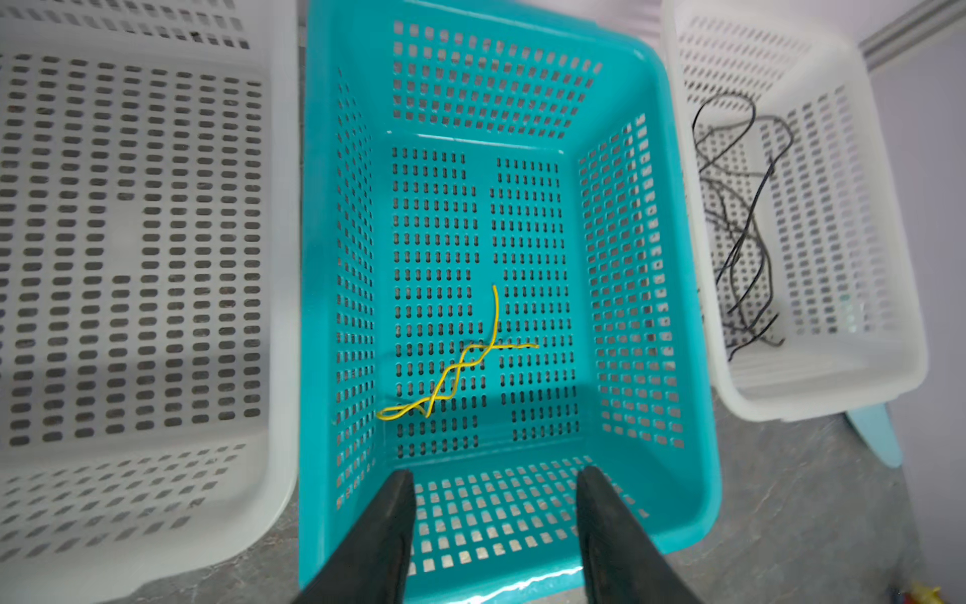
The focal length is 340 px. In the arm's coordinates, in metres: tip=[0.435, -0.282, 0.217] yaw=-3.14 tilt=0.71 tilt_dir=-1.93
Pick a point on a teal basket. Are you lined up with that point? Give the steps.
Teal basket: pixel (318, 262)
Spot straight below the gripper: (416, 410)
Offset right in the image ≈ -0.065 m
Offset up in the image ≈ 0.085 m
Image right, in the arm's axes = (cos(yaw), sin(yaw)) = (cos(-3.14), sin(-3.14)) = (-1.000, -0.002)
Image up, in the arm's axes = (-sin(yaw), cos(yaw)) = (0.002, -1.000)
Move = offset right × image right + offset up × image up = -0.065 × (-1.000, -0.002) + 0.085 × (0.002, -1.000) = (0.065, -0.085) m
New position = tip + move = (0.435, -0.282) + (0.065, -0.085) = (0.500, -0.367) m
Distance to move = √(0.065² + (-0.085)²) = 0.107 m
Lined up (within 0.02 m)? 0.107 ≥ 0.02, so no
